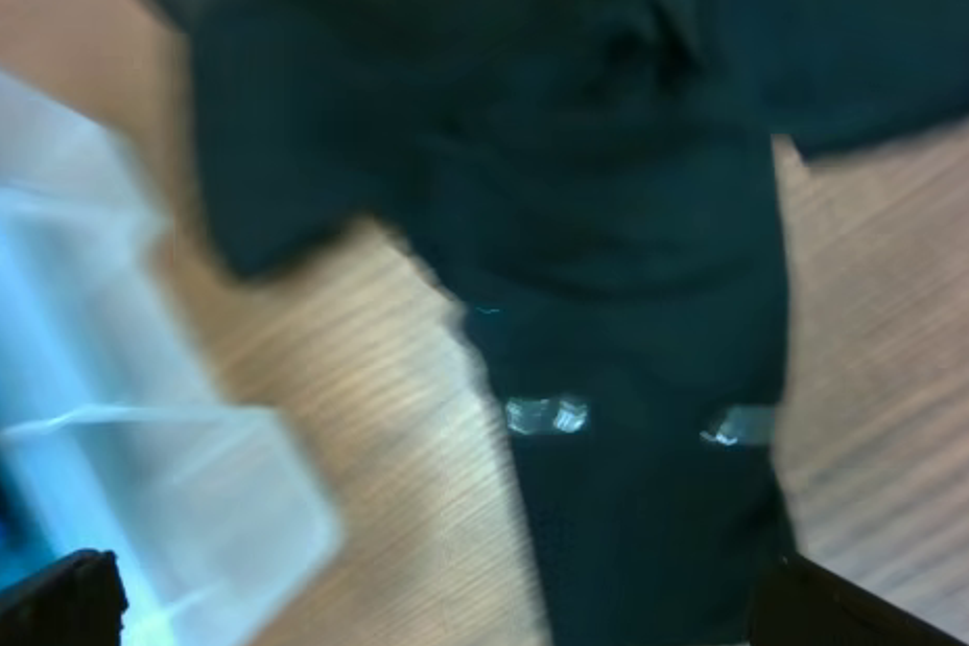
left or right the black garment at (x=535, y=109): right
tool tip to the black garment at (x=535, y=109) along axis (cm): 15.9
